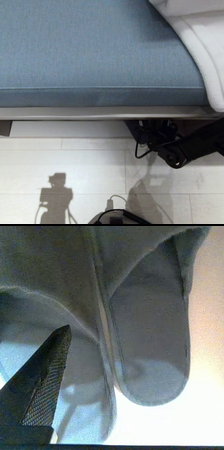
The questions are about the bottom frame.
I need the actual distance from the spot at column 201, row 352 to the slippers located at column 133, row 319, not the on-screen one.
~9.7 centimeters
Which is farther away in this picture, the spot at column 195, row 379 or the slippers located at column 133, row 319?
That's the spot at column 195, row 379.
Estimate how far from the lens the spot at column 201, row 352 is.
22.9 centimeters, roughly.
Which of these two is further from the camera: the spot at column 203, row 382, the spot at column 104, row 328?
The farther one is the spot at column 203, row 382.
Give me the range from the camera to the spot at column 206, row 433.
The depth is 23.6 centimeters.
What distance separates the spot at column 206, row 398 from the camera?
Depth: 23.3 centimeters.
